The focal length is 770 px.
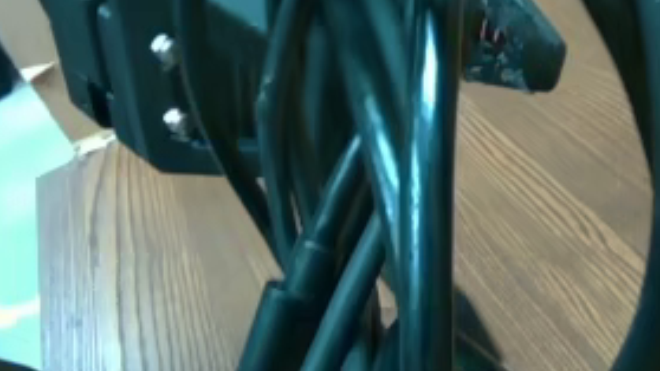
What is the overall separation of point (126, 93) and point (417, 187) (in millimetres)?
131

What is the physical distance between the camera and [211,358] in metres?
0.57

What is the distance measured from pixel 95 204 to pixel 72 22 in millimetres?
640

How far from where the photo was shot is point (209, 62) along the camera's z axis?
17.0cm

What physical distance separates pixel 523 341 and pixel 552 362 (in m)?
0.03

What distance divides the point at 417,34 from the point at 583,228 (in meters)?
0.49

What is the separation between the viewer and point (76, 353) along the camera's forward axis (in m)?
0.64

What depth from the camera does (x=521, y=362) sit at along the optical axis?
0.47 meters

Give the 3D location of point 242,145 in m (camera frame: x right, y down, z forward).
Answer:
(-0.020, -0.009, 0.185)

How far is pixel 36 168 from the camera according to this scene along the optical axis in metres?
2.93

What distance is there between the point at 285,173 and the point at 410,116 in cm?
5.2

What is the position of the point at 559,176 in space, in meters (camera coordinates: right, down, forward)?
(0.183, -0.008, 0.594)

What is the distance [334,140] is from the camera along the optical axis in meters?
0.13

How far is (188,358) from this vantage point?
0.58 meters

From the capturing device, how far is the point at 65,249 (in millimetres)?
769

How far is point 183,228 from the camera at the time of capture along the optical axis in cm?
72.5

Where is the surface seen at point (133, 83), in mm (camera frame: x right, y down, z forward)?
(-46, -24, 191)
